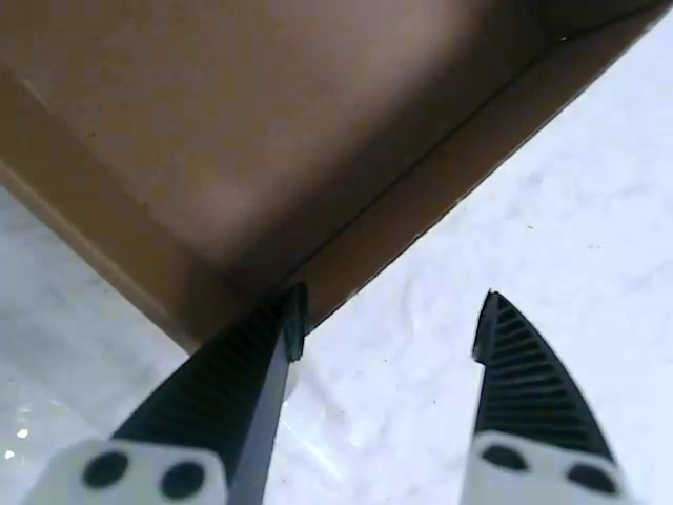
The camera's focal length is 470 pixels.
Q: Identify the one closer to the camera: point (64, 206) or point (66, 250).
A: point (64, 206)
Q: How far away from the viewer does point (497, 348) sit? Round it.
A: 10 cm
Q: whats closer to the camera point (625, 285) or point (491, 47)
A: point (491, 47)
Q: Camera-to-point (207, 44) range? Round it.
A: 15 cm
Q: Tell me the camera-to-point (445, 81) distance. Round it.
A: 17 cm
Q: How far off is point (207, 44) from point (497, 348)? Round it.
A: 13 cm
